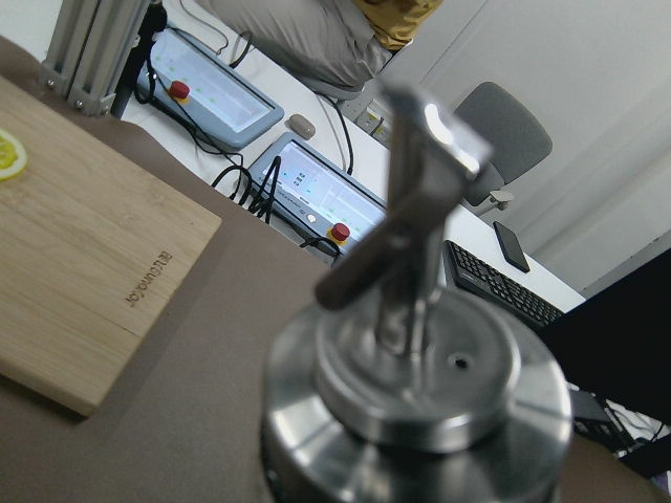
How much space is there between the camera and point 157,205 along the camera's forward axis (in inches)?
18.24

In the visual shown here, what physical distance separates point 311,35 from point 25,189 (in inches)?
39.54

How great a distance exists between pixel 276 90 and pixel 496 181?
128.4cm

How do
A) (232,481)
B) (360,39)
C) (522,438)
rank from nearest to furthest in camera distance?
(522,438), (232,481), (360,39)

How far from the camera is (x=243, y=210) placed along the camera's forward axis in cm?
55.9

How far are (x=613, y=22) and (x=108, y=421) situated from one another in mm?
2395

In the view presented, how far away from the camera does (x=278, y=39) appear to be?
1.207m

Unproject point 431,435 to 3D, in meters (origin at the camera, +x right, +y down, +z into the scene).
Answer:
(0.028, 0.055, 0.143)

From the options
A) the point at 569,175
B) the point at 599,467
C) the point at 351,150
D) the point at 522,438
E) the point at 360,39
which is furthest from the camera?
the point at 569,175

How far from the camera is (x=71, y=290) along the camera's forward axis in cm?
35.9

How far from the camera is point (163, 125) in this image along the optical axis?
0.740 m

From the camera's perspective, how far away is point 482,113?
6.951ft

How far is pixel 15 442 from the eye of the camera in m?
0.292

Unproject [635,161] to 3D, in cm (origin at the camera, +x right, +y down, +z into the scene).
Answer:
(126.0, -37.2, 203.8)

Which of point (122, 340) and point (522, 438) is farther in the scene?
point (122, 340)

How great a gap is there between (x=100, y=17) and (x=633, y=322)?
680mm

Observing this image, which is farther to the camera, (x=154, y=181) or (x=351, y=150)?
(x=351, y=150)

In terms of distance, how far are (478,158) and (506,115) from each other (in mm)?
2109

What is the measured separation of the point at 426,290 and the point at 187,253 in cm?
33.8

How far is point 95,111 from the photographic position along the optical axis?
1.651 ft

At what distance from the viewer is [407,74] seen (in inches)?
89.80

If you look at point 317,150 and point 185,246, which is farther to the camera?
point 317,150

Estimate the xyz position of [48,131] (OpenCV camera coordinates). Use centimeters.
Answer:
(-26.4, -10.9, 44.4)
